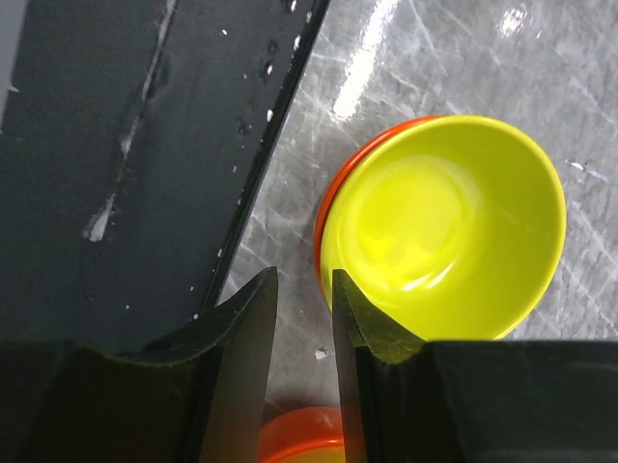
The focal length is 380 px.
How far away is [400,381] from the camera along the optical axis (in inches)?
1.69

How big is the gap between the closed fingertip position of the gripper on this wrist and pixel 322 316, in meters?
0.097

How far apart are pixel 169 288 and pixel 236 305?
0.415 ft

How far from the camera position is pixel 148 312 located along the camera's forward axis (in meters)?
0.215

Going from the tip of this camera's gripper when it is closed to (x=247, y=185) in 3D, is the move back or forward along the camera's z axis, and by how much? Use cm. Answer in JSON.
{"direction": "forward", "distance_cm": 5.8}

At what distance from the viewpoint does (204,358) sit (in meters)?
0.066

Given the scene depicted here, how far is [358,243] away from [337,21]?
11.5 cm

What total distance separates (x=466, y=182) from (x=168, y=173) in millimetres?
154

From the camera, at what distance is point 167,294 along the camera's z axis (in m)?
0.215

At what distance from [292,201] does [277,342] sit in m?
0.090

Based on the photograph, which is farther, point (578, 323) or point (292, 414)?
point (578, 323)

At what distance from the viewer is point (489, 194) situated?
0.634 ft

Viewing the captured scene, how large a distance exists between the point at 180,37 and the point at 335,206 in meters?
0.113

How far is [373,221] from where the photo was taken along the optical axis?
0.200 meters

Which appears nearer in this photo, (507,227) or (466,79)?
(507,227)

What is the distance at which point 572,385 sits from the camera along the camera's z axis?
32 millimetres

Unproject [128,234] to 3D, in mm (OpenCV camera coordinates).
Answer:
(-99, 3, 200)

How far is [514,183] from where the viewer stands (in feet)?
0.583

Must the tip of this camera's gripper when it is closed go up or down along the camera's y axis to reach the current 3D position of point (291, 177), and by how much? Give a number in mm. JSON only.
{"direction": "up", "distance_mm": 47}

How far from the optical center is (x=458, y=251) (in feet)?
0.691

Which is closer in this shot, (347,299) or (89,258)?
(347,299)

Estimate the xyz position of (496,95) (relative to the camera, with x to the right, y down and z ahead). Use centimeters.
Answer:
(10.6, -7.8, 22.1)

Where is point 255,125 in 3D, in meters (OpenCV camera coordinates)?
(-0.032, -0.055, 0.200)

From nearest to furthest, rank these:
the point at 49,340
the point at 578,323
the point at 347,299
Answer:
the point at 347,299
the point at 49,340
the point at 578,323

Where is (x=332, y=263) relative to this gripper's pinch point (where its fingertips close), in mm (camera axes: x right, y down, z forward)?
(13, -2, 31)

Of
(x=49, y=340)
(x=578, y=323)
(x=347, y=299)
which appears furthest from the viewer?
(x=578, y=323)

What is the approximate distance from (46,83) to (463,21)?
0.214 m
